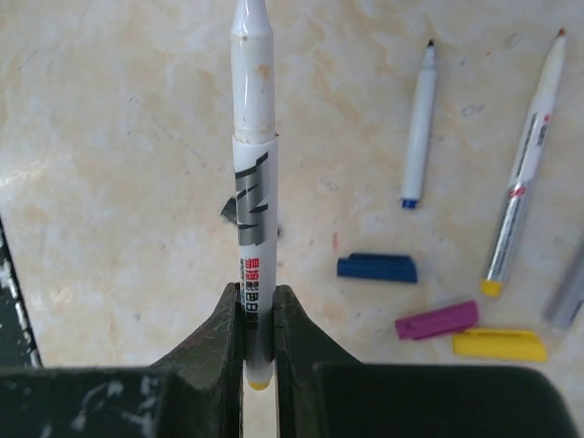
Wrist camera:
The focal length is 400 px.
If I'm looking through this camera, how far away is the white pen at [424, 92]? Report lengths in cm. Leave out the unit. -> 20.1
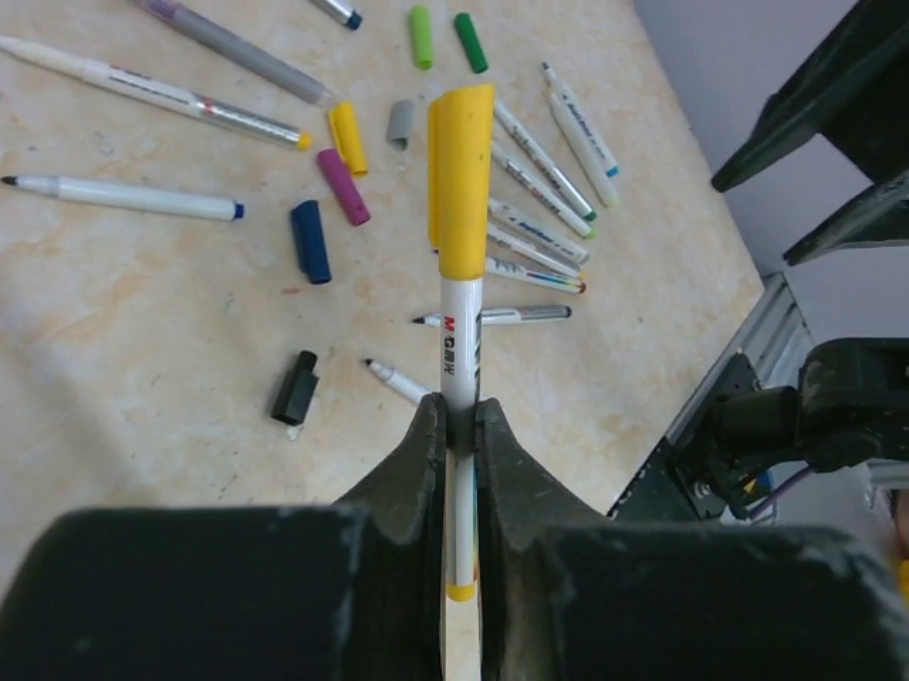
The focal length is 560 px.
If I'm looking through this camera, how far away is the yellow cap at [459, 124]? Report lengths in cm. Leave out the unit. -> 11.5
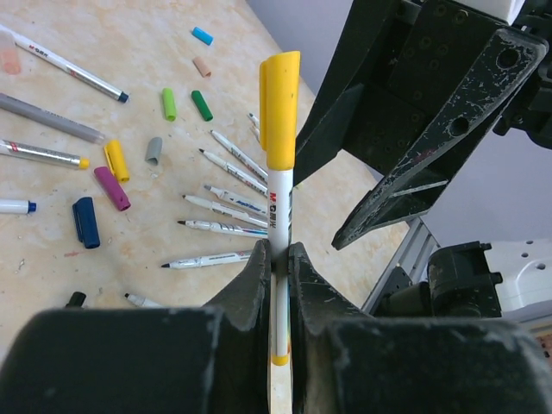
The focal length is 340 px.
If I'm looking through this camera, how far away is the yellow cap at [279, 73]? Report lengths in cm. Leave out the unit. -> 11.4
